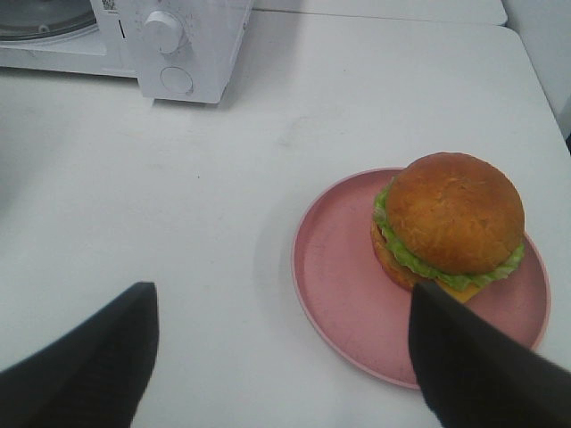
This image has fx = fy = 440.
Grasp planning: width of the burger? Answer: 11.6 centimetres
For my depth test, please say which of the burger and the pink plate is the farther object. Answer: The pink plate
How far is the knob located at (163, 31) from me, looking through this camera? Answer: 43.3 centimetres
